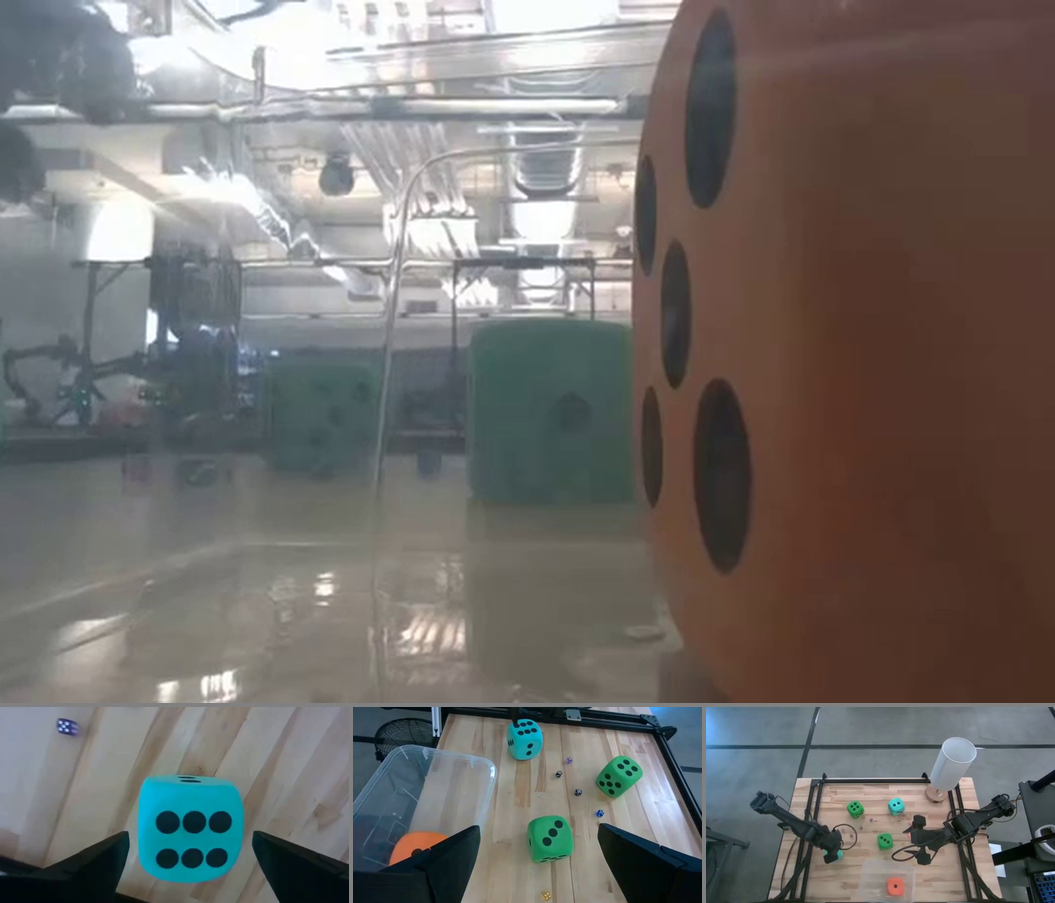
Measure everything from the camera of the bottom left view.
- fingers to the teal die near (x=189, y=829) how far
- 1.8 centimetres
